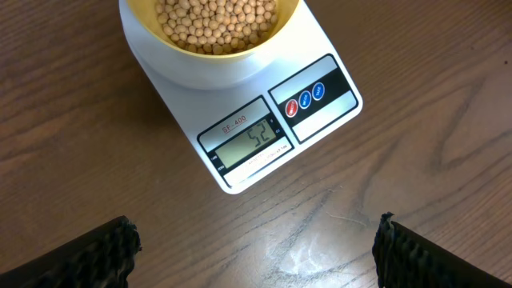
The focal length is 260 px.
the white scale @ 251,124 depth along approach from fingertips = 5.4 in.
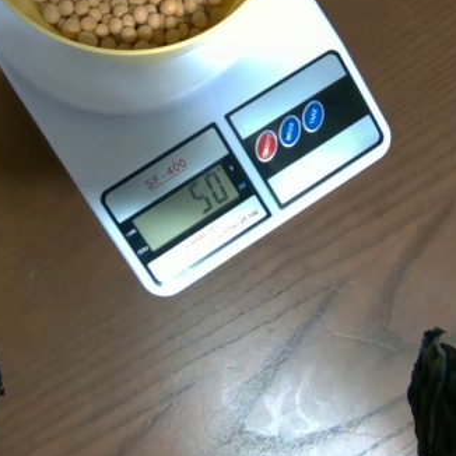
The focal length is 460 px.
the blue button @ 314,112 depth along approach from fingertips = 6.2 in.
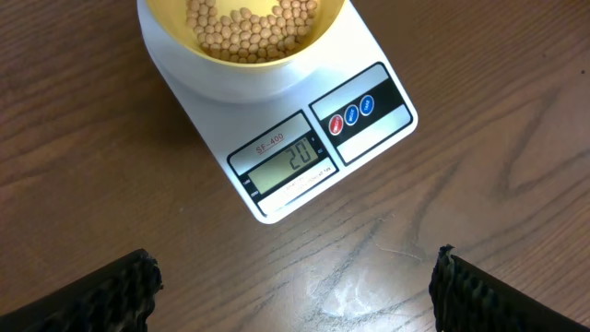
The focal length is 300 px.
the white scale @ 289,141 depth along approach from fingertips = 5.5 in.
